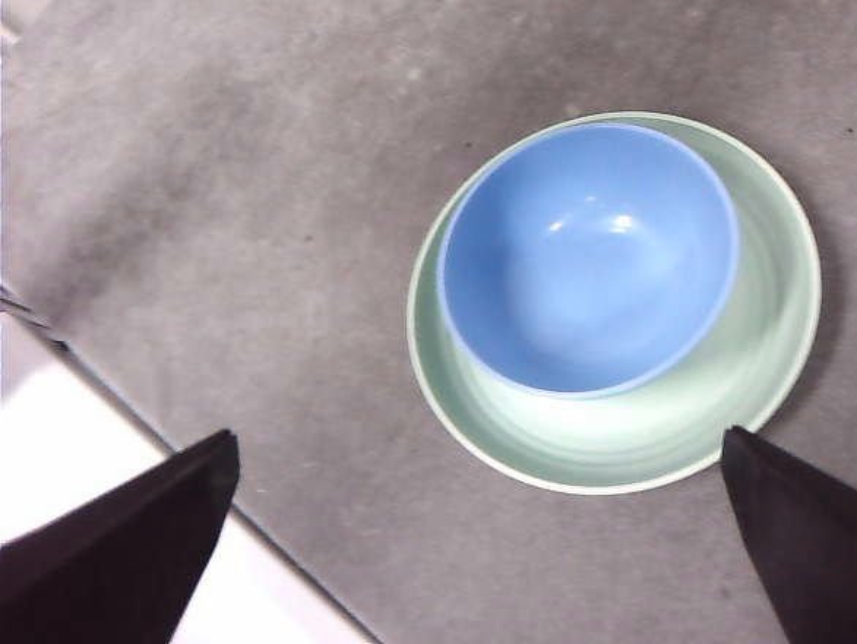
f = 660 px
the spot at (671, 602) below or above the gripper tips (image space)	below
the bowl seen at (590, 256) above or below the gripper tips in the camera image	above
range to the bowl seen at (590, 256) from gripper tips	0.24 m
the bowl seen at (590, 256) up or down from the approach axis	down
